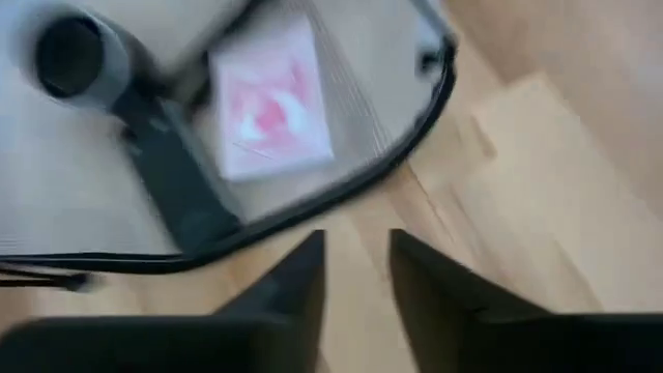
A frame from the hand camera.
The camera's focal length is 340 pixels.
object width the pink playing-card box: 72 mm.
